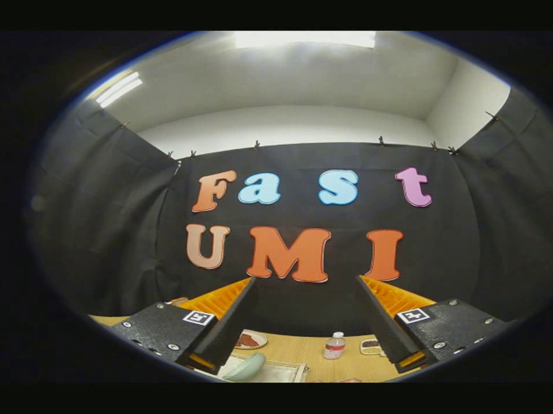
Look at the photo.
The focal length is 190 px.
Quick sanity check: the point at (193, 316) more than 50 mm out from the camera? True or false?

True

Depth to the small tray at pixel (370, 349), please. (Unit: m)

Its depth is about 0.411 m.

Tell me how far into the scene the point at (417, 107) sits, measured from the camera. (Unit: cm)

Close to 138.1 cm.

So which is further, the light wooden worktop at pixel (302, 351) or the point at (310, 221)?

The point at (310, 221).

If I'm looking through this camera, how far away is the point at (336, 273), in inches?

Roughly 25.9 in.

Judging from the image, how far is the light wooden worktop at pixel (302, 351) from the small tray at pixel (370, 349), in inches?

Roughly 9.9 in in a straight line.

